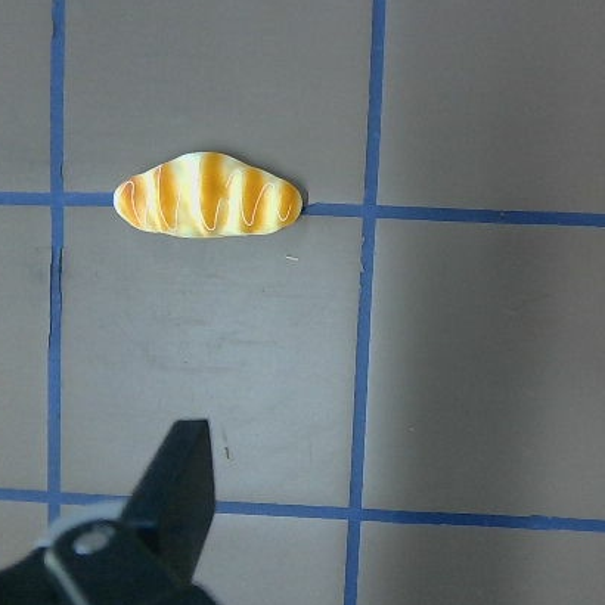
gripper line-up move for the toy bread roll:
128 millimeters to the left, then 20 millimeters up
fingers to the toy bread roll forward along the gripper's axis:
318 millimeters
